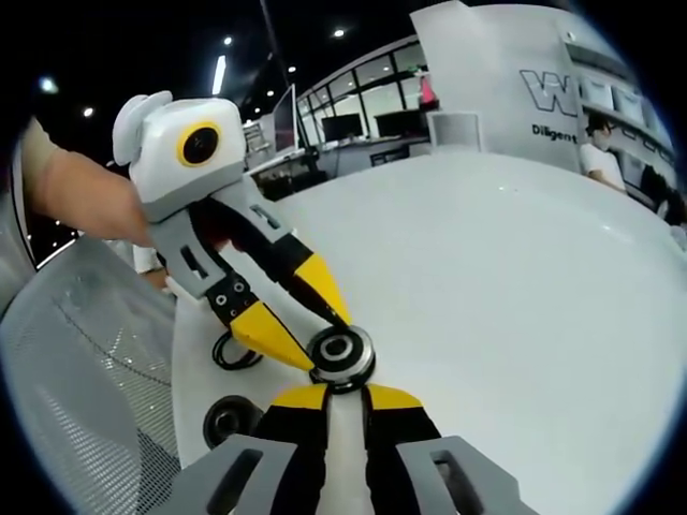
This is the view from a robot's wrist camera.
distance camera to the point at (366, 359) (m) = 0.12
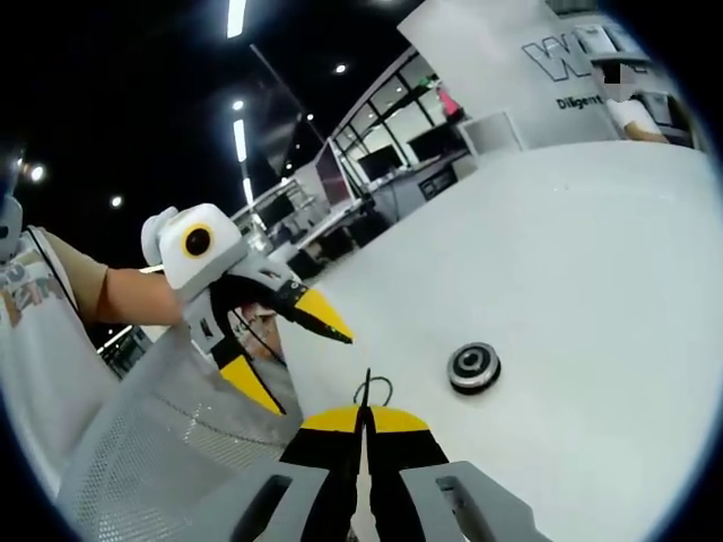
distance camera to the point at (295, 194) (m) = 4.28
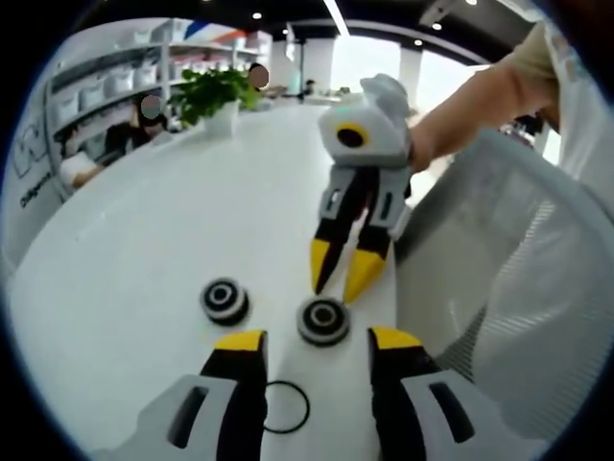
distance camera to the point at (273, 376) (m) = 0.13
